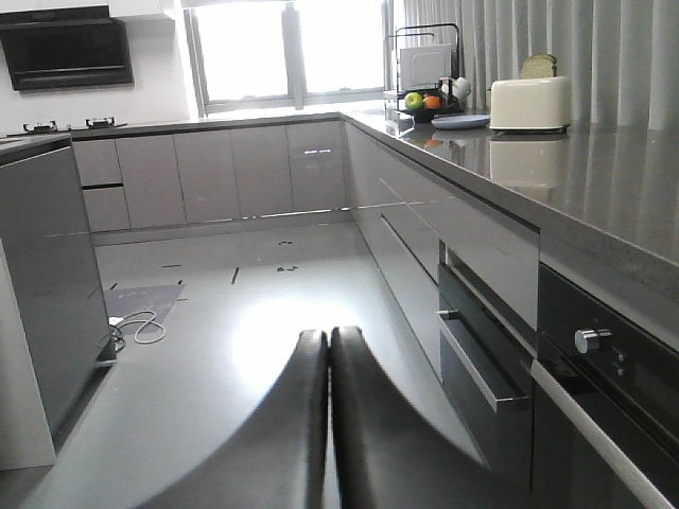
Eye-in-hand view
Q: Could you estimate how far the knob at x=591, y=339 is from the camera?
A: Around 2.1 ft
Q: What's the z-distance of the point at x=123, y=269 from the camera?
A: Around 10.8 ft
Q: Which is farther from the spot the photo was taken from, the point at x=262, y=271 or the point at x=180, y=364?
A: The point at x=262, y=271
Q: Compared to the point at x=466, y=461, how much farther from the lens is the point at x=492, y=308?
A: Around 3.1 ft
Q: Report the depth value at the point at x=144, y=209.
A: Around 12.7 ft
